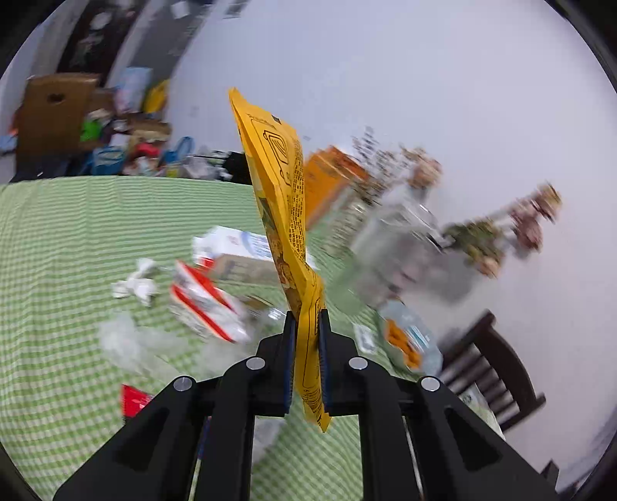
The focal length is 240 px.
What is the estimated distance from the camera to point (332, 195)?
67.6cm

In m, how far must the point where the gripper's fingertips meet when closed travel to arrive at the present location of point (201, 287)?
0.191

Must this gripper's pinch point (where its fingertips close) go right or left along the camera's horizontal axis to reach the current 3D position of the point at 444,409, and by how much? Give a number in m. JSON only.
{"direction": "right", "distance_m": 0.041}

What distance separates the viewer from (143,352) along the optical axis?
219mm

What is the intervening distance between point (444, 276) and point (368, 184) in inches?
13.75

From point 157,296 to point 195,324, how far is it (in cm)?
7.9

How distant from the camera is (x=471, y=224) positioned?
0.415 meters

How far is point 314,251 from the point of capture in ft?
2.163

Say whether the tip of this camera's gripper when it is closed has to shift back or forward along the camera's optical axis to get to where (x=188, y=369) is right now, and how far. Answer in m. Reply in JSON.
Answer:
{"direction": "forward", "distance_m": 0.119}

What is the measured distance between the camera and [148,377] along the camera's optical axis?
0.688 ft

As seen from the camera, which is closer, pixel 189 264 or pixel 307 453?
pixel 307 453

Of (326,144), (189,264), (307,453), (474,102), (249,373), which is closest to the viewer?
(249,373)

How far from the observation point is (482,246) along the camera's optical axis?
441 mm

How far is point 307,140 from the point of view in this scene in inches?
33.16

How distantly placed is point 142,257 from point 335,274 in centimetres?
46.5

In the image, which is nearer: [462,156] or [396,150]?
[462,156]

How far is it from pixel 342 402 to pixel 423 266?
0.535 m

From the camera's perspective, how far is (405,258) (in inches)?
20.23

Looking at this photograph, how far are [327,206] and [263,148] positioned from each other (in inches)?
24.97

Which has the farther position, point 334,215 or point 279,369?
point 334,215

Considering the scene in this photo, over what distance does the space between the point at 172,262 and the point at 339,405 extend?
38.2 centimetres

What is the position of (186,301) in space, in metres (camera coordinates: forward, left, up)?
(0.272, 0.153, -0.053)

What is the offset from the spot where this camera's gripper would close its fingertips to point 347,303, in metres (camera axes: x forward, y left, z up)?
(0.386, -0.094, -0.064)

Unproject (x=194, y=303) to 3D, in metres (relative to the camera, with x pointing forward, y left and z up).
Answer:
(0.275, 0.141, -0.056)

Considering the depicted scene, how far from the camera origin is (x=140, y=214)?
381 mm

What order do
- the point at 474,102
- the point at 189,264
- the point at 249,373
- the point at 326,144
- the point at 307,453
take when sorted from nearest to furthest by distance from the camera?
the point at 249,373 → the point at 307,453 → the point at 189,264 → the point at 474,102 → the point at 326,144

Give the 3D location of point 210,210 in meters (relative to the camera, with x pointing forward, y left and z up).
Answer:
(0.529, 0.229, 0.119)
